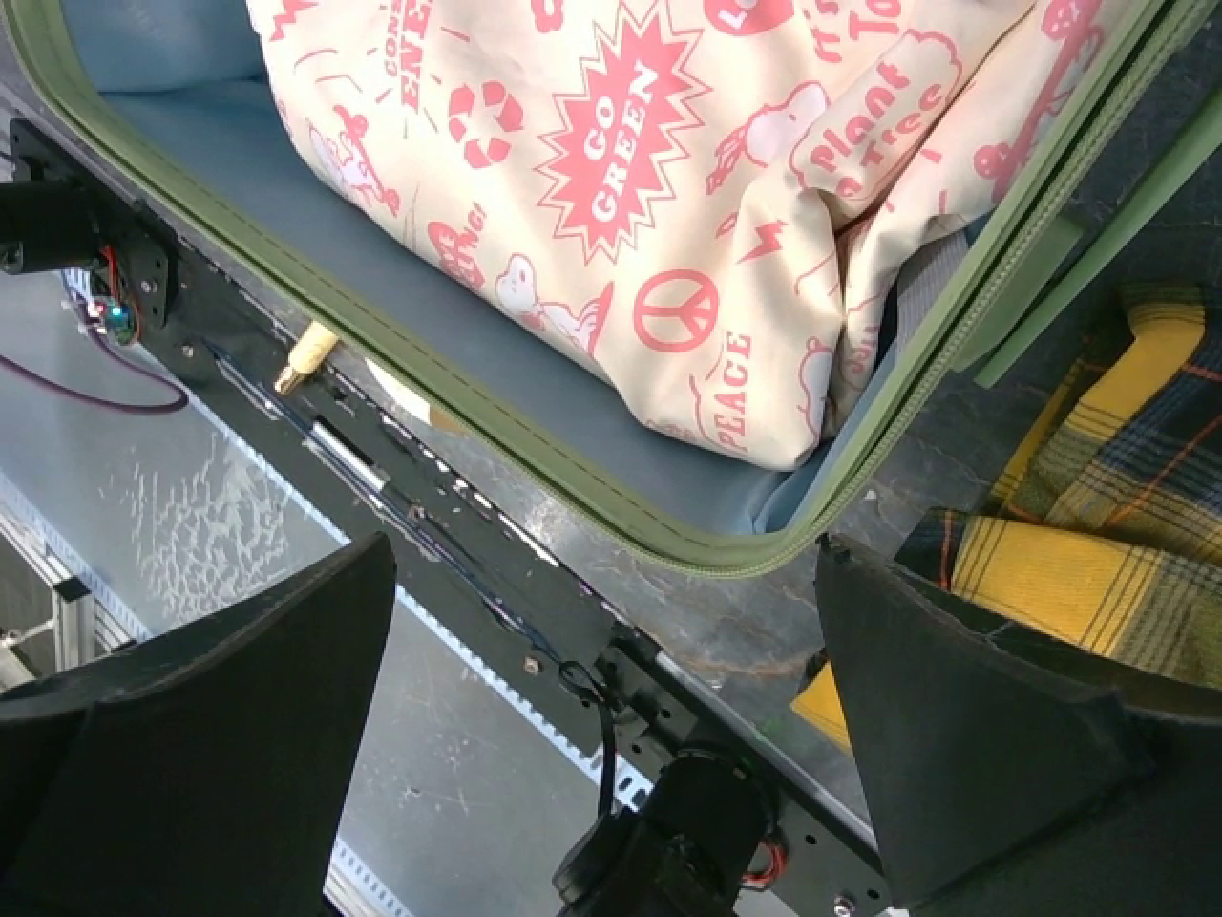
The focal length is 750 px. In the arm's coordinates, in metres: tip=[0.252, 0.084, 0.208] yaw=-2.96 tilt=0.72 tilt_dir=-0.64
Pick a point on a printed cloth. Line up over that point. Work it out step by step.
Printed cloth: at (631, 172)
Where the gripper would land: (781, 403)
Offset right in the image ~ -0.061 m
Offset up in the image ~ 0.068 m
Image right, in the arm's axes = (cos(yaw), sin(yaw)) = (cos(-2.96), sin(-2.96)) = (-0.984, -0.181)
Image up, in the arm's axes = (-sin(yaw), cos(yaw)) = (0.181, -0.984)
Move = offset right * image right + offset up * image up = -0.061 * (-0.984, -0.181) + 0.068 * (0.181, -0.984) = (0.072, -0.056) m
New position = tip + move = (0.252, 0.084) + (0.072, -0.056) = (0.324, 0.028) m
Length of the move = sqrt(0.072**2 + (-0.056)**2) = 0.091 m
Already lined up (within 0.02 m)? 0.091 >= 0.02, so no
